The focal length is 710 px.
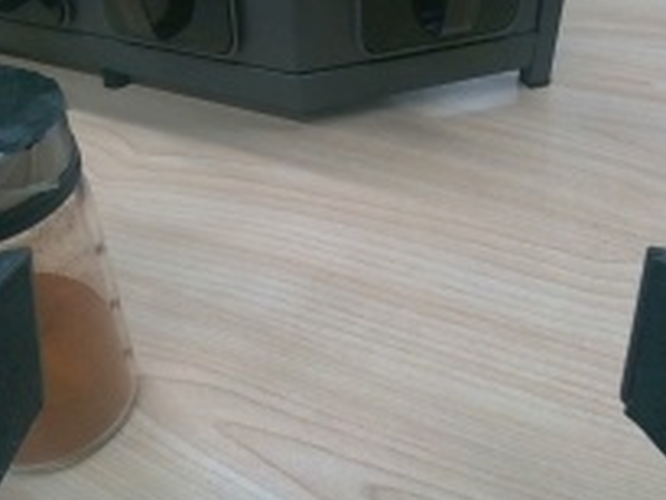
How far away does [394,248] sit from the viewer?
28.7 cm

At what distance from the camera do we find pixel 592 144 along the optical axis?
1.130ft

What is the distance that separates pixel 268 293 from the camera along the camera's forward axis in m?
0.266

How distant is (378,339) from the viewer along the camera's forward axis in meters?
0.250

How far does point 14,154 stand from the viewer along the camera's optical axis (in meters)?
0.150

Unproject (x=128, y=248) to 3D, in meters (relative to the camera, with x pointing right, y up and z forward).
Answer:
(-0.085, 0.001, 0.287)

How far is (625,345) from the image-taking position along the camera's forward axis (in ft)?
0.821

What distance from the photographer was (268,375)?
23.9 centimetres

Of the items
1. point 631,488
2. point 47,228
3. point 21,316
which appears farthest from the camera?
point 631,488

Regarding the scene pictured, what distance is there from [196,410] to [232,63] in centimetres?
19.4

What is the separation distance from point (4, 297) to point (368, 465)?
5.97 inches

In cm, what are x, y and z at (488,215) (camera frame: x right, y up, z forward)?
(6.5, 1.4, 30.3)

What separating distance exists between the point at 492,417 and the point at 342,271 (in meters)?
0.081

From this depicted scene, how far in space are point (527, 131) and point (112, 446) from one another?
0.244 m

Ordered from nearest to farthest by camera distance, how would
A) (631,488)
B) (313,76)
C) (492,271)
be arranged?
1. (631,488)
2. (492,271)
3. (313,76)

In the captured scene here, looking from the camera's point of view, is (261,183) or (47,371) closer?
(47,371)

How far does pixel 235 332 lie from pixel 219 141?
13.0cm

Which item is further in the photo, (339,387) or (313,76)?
(313,76)

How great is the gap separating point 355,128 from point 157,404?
0.183 meters

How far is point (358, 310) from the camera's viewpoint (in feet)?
0.853

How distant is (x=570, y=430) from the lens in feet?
0.736

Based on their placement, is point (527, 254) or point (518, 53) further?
point (518, 53)

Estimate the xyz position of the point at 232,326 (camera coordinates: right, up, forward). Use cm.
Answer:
(-3.7, -2.8, 25.4)
